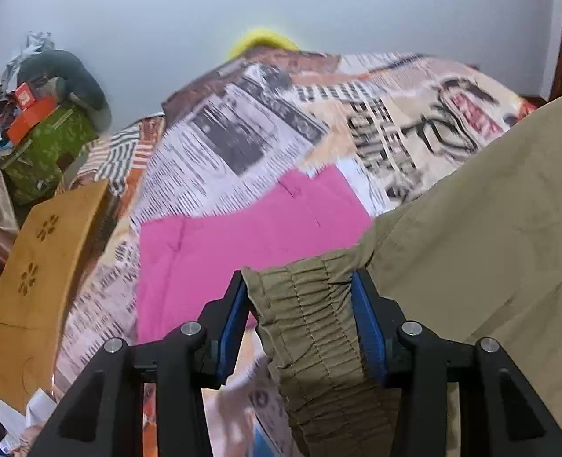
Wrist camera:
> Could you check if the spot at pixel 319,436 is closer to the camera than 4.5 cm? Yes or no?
No
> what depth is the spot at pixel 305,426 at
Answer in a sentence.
The depth is 9.3 cm.
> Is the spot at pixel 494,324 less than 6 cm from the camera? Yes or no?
No
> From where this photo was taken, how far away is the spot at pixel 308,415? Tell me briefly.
Looks like 9.5 cm.
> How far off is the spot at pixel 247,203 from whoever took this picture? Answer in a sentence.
The camera is 35.0 cm from the spot at pixel 247,203.
